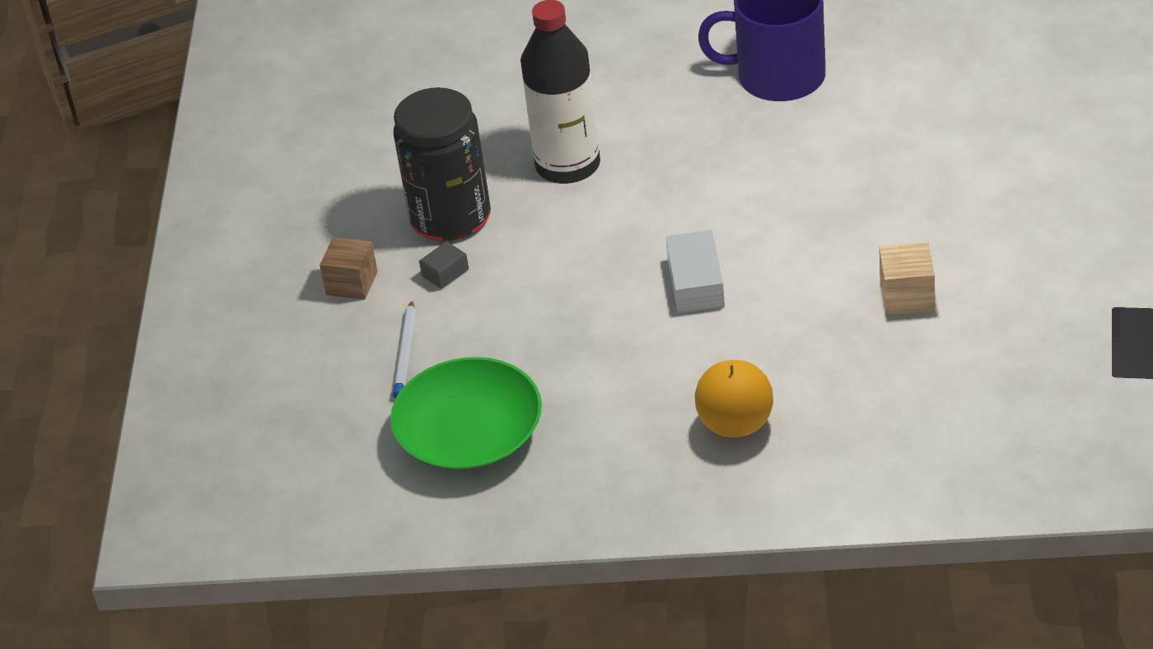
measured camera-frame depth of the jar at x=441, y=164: 2.41 m
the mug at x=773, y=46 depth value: 2.54 m
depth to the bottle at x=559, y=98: 2.45 m
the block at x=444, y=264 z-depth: 2.43 m
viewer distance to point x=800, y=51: 2.55 m
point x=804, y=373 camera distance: 2.32 m
